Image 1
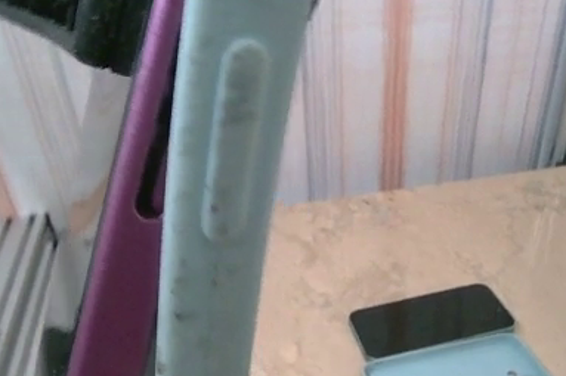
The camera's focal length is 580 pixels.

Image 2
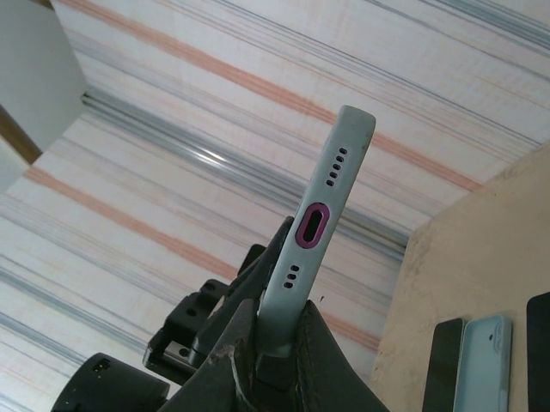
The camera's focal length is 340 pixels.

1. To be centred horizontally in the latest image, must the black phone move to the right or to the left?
left
